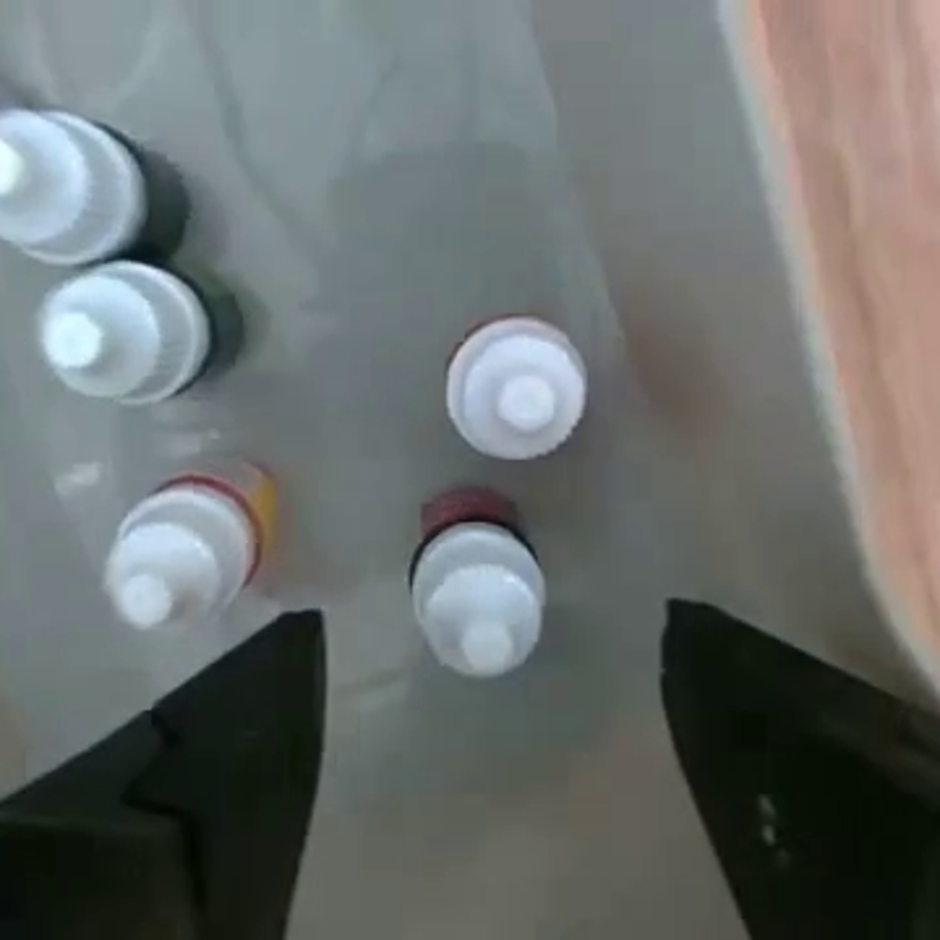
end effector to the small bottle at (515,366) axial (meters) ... 0.008
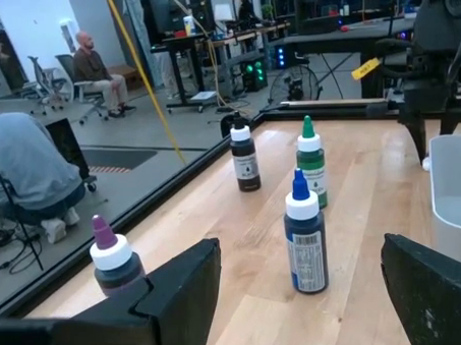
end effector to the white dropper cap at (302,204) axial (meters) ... 0.152
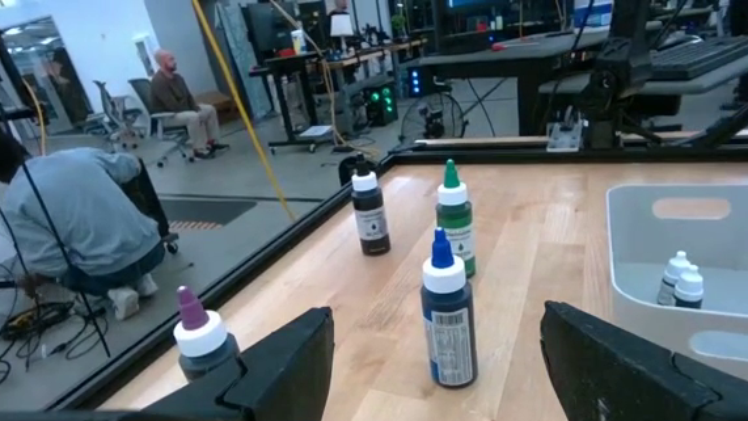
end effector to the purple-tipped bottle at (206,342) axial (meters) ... 0.118
